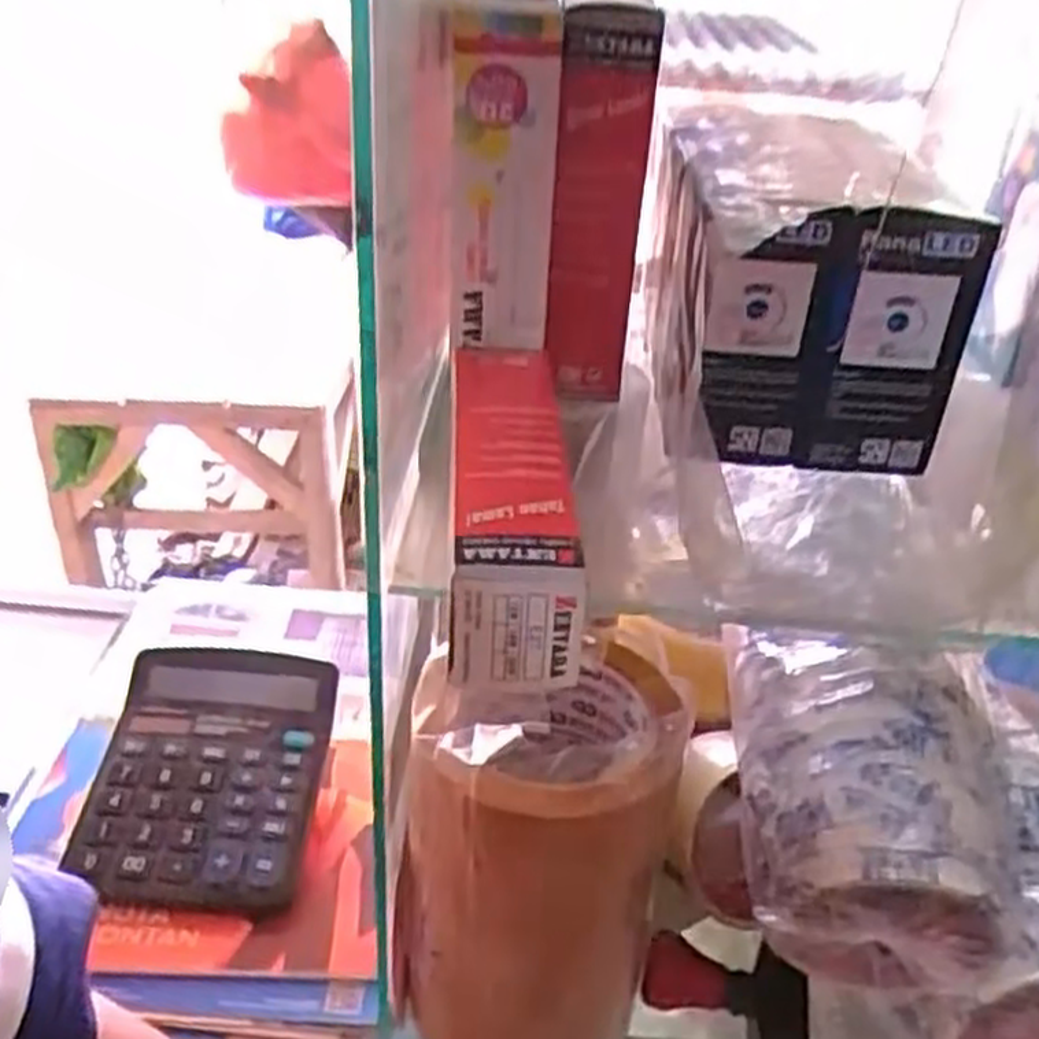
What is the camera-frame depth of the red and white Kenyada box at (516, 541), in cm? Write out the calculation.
Opposite edges: (522, 352), (516, 691)
True size parallel to the image plane ≈ 12.1 cm
Size in pixels = sqrt((522 - 516)^2 + (691 - 352)^2) = 339 px
Focal length ≈ 1030 px
Depth = focal length * true size / size in pixels = 1030 * 12.1 / 339 = 36.8 cm
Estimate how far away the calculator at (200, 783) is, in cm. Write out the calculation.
Opposite edges: (60, 867), (336, 668)
True size parallel to the image plane ≈ 18.6 cm
Size in pixels = sqrt((336 - 60)^2 + (867 - 668)^2) = 340 px
Depth = focal length * true size / size in pixels = 1030 * 18.6 / 340 = 56.3 cm
